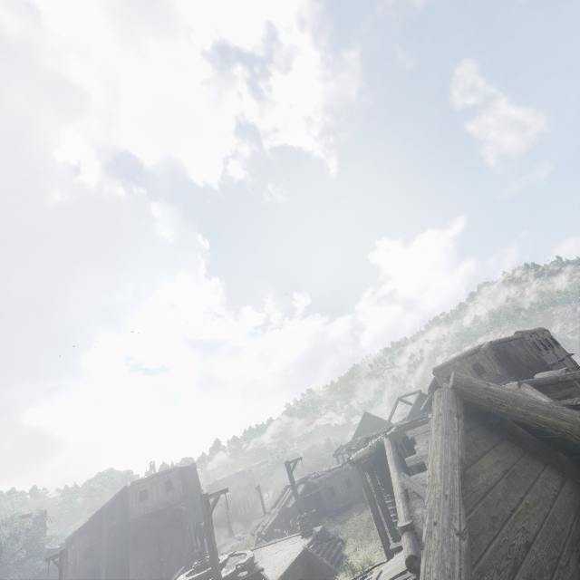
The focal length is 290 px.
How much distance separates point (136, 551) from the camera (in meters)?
27.9

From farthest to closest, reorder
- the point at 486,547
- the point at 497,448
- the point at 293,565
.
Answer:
1. the point at 293,565
2. the point at 497,448
3. the point at 486,547

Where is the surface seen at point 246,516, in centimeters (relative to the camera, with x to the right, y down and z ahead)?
(-998, 5136, 6588)

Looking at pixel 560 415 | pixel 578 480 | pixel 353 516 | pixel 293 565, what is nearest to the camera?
pixel 560 415

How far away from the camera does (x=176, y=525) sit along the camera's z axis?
2988 centimetres

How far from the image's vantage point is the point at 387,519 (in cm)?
1612

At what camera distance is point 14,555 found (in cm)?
2883

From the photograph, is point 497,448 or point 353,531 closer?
point 497,448

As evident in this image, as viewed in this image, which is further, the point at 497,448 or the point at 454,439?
the point at 497,448

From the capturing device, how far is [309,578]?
1686cm

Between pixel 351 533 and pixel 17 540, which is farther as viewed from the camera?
pixel 17 540

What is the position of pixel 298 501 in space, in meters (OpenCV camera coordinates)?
(0.64, 15.67, 21.47)

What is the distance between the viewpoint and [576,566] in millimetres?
4141

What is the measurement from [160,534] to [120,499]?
742 cm

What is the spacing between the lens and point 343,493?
3203 centimetres

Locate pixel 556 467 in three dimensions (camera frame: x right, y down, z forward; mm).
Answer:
(5065, 3363, 5504)

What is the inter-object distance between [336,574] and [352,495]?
676 inches

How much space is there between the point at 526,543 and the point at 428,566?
2.13m

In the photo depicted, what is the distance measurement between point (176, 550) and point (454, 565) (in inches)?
1477

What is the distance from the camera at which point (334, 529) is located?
25.5 metres

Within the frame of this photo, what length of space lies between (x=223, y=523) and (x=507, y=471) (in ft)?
251

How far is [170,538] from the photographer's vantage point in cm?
2939

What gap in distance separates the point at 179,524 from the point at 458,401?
121ft
